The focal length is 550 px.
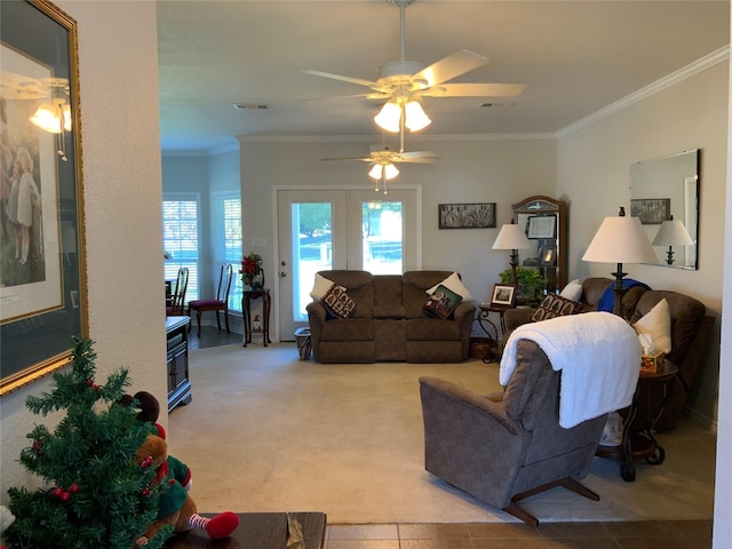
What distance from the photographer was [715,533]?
1.33 metres

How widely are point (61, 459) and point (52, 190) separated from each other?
22.8 inches

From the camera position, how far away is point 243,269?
22.8 ft

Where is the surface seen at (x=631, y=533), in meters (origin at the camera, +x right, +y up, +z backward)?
(1.29, -1.26, -2.66)

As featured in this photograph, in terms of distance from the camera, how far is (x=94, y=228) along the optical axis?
55.3 inches

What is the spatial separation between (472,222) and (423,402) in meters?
4.34

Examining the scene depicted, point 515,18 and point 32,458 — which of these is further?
point 515,18

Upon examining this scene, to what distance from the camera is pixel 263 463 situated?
3484mm

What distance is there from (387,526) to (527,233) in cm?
495

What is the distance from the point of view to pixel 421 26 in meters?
3.25

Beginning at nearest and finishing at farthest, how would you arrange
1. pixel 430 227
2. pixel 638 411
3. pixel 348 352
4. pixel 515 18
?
pixel 515 18 → pixel 638 411 → pixel 348 352 → pixel 430 227

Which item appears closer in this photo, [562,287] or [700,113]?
[700,113]

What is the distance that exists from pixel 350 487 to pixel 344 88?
122 inches

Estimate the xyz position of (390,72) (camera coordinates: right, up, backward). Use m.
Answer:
(0.12, 0.98, -2.66)

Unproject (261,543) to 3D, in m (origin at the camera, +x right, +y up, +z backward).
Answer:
(-0.25, -0.66, -1.33)

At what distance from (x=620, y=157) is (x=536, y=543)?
13.3ft

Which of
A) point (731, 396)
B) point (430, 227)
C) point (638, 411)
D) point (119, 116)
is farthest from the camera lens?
point (430, 227)

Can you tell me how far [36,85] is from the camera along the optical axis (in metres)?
1.15

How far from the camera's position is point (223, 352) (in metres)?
6.60

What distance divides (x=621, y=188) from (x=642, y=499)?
327 centimetres

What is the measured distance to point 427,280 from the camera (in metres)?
6.65

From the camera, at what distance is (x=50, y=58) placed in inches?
47.4
